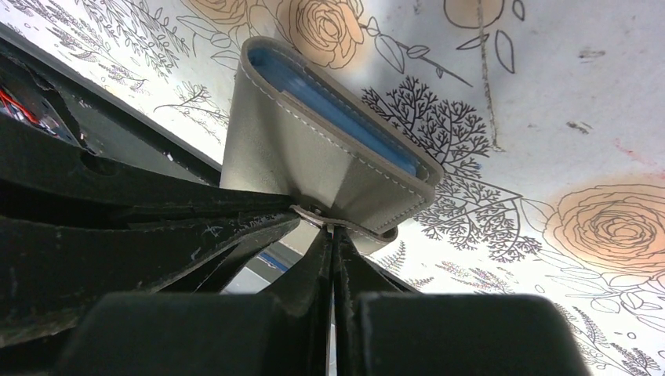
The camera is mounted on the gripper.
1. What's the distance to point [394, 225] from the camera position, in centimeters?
Approx. 12.9cm
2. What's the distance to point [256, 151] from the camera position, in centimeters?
Approx. 13.0cm
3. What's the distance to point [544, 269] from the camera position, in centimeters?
Approx. 12.3cm
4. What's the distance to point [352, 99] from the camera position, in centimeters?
Approx. 10.8cm
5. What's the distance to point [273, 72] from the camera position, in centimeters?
Approx. 10.6cm
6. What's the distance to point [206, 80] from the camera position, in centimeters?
Approx. 14.5cm
